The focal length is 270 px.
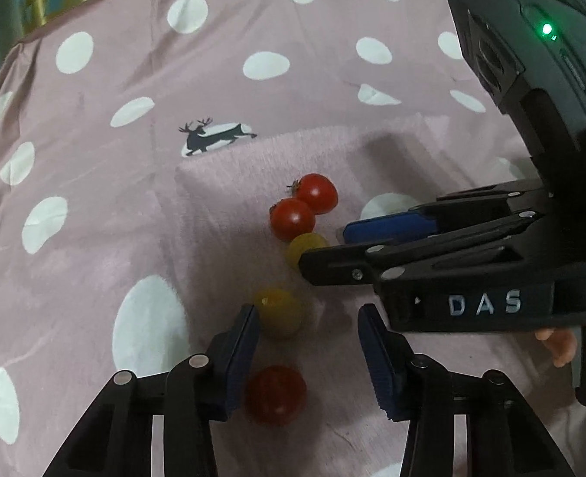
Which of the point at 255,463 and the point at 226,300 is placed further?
the point at 226,300

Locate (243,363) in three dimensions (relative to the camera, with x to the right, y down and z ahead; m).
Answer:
(-0.018, 0.045, 0.088)

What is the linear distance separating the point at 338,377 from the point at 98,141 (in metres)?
0.354

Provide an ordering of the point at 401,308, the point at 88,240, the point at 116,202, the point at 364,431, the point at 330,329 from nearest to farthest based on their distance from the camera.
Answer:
the point at 401,308
the point at 364,431
the point at 330,329
the point at 88,240
the point at 116,202

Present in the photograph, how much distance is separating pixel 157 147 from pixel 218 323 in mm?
200

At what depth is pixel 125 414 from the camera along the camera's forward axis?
1.97 inches

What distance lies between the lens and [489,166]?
193mm

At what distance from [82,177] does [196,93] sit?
18.1 cm

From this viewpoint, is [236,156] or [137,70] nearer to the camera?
[236,156]

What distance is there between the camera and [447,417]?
0.046m

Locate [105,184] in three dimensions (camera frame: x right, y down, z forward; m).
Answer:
(-0.183, -0.052, 0.208)

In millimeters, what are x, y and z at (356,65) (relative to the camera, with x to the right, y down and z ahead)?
(97, -273, 348)

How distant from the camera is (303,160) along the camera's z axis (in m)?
0.199

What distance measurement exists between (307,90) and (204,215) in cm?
22.2

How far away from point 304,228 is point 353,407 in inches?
4.40

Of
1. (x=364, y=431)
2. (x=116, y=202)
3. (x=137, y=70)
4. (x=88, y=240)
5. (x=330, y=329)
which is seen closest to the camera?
(x=364, y=431)

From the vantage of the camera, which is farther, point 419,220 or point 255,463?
point 419,220

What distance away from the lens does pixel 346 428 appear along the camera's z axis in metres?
0.114

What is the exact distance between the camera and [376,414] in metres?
0.117

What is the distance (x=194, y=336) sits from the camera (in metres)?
0.115

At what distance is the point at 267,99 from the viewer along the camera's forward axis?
0.283 meters

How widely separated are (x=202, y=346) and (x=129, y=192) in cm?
16.1

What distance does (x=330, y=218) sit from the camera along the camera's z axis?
192 mm
